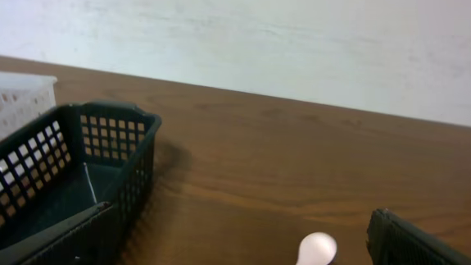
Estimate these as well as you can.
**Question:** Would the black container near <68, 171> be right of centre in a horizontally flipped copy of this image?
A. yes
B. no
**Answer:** A.

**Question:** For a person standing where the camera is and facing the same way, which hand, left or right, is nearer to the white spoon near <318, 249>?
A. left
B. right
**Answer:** B.

